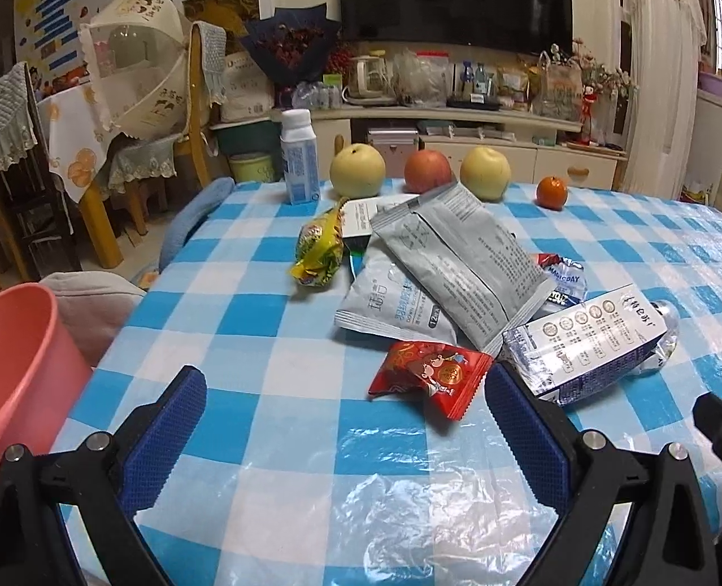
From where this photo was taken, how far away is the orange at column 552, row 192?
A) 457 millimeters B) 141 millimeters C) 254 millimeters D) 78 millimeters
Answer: A) 457 millimeters
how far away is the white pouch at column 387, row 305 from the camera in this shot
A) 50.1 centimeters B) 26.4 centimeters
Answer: B) 26.4 centimeters
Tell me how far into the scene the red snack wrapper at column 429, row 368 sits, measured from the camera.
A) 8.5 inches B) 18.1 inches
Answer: A) 8.5 inches
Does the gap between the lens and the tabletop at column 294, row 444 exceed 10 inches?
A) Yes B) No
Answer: B) No
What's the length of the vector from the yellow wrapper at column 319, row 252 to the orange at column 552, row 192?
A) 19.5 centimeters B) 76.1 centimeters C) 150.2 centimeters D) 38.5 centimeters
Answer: D) 38.5 centimeters
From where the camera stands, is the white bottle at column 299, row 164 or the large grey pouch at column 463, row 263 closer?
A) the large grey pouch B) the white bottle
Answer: A) the large grey pouch
